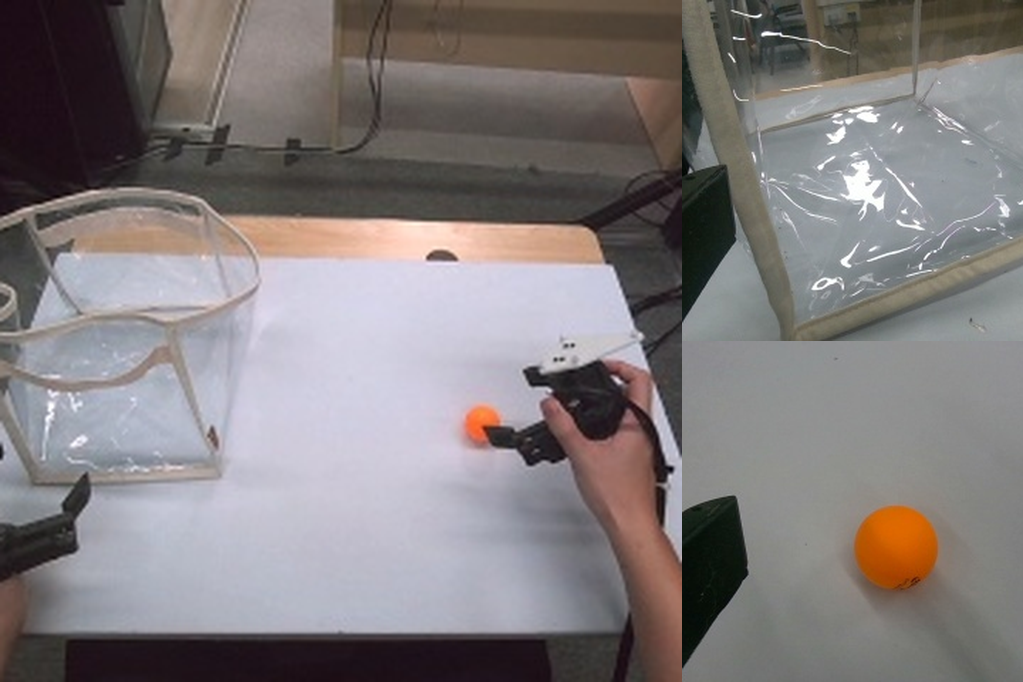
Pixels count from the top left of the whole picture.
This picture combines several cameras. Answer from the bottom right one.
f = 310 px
Question: How wide is the ball at (895, 547) where the fingers would close on it?
Answer: The real-world width of the ball at (895, 547) is close to 4 cm.

Question: What is the depth value of the ball at (895, 547)?
Answer: In this image, the depth of the ball at (895, 547) is roughly 13 cm.

